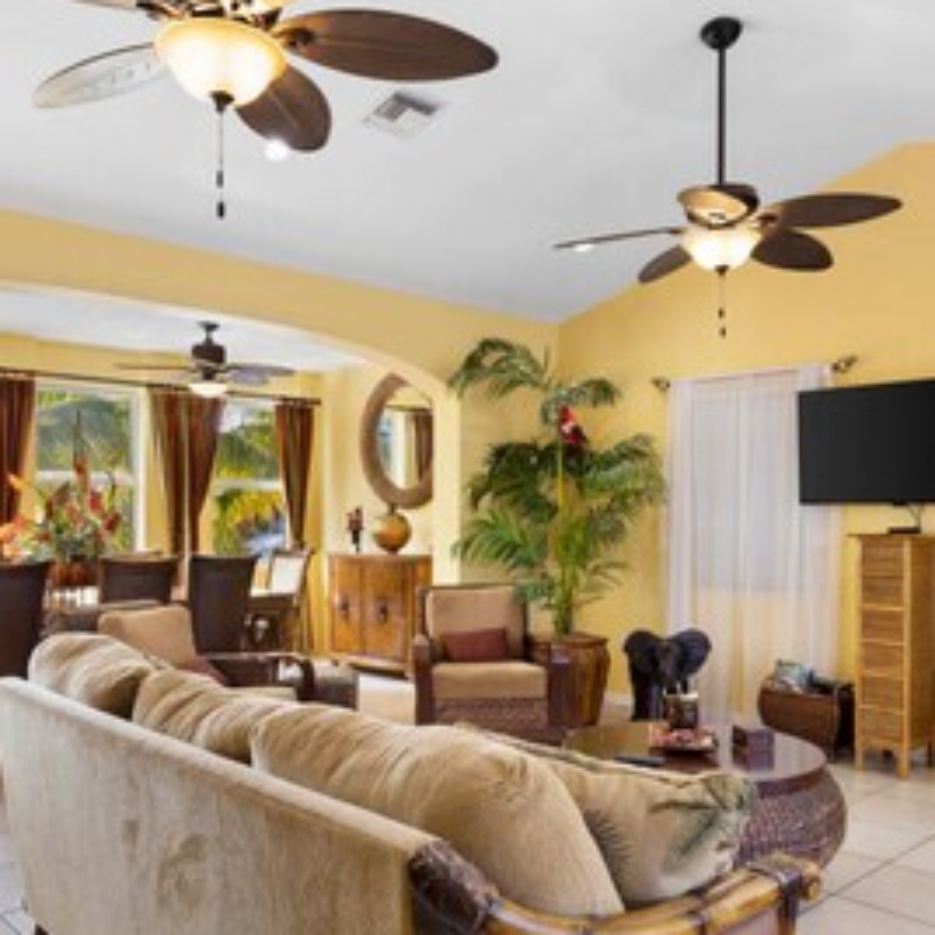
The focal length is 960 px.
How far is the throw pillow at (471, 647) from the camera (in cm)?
541.4
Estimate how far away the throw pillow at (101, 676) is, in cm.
262.7
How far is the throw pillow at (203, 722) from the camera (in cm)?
215.6
